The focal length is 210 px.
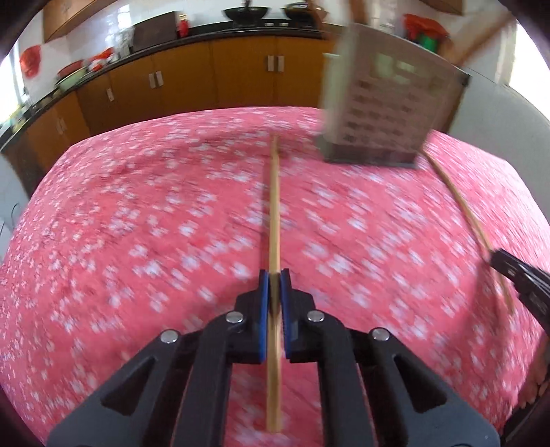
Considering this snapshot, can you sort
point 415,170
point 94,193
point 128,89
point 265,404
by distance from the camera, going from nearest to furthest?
point 265,404 → point 94,193 → point 415,170 → point 128,89

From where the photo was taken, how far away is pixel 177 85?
1.028 metres

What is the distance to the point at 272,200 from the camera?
166mm

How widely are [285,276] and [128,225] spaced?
140mm

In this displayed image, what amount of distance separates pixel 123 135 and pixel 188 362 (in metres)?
0.345

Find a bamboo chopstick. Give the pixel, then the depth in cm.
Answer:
(274,206), 16.1 cm

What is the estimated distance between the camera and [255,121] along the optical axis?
0.838 feet

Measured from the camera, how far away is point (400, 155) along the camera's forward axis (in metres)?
0.200

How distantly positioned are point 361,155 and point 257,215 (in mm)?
130

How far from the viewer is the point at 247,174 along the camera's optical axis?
191 millimetres

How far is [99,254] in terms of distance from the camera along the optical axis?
132mm

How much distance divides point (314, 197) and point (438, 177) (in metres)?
0.186

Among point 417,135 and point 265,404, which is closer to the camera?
point 265,404

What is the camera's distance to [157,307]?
0.114m

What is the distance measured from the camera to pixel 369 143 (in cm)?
19.0

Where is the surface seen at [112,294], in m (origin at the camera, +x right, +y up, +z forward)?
(-0.118, -0.051, 0.115)

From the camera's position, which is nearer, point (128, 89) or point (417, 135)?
point (417, 135)

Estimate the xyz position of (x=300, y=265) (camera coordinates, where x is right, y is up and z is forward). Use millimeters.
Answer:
(18, -27, 137)
